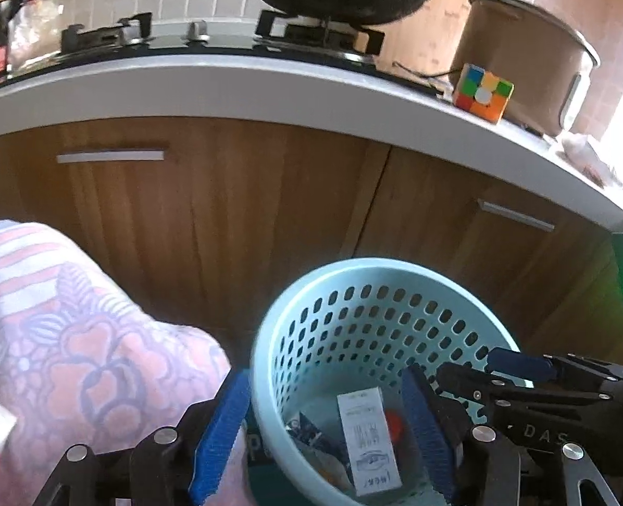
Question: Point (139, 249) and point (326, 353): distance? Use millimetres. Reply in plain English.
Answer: The estimated distance from point (326, 353) to point (139, 249) is 280mm.

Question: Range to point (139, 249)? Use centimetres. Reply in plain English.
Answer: Seen from the camera, point (139, 249) lies at a depth of 37.9cm.

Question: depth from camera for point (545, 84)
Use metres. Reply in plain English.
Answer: The distance from the camera to point (545, 84) is 0.378m.

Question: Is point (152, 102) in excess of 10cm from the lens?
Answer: Yes

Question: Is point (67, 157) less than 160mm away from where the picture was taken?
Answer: No

